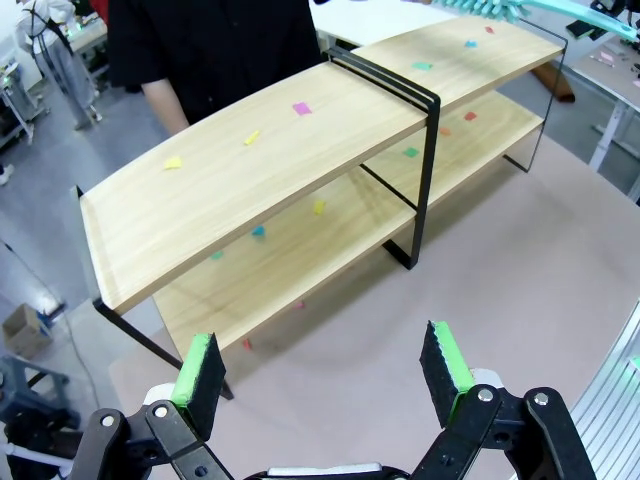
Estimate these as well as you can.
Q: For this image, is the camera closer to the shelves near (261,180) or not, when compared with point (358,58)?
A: yes
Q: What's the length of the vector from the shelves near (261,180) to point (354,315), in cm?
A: It's about 34.8 centimetres.
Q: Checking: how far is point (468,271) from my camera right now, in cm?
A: About 64.6 centimetres from the camera.
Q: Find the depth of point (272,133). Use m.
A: I'd say 0.402 metres.
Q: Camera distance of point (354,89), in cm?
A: That's 43.4 centimetres.
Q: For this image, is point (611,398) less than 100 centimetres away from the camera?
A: yes
